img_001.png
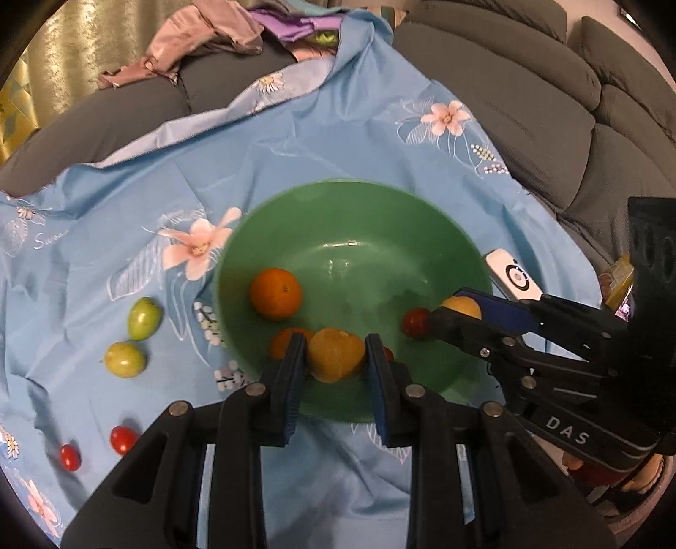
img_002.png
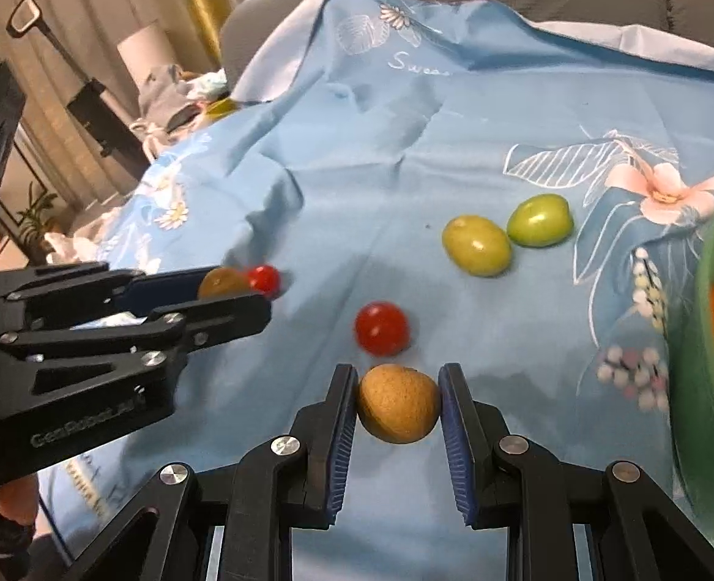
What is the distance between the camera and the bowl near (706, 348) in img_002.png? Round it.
About 0.08 m

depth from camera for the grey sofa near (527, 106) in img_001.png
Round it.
About 0.43 m

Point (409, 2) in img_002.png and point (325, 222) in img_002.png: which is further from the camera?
Point (409, 2) in img_002.png

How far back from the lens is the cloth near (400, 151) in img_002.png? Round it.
About 0.29 m

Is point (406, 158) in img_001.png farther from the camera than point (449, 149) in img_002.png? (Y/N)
Y

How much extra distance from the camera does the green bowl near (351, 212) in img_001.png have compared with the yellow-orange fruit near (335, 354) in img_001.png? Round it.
About 0.15 m

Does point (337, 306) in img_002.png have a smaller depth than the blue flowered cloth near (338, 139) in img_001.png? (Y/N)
Y

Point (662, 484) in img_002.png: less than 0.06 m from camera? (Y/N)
N

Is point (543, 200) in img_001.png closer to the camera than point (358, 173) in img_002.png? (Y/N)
N

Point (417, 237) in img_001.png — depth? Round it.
About 0.25 m

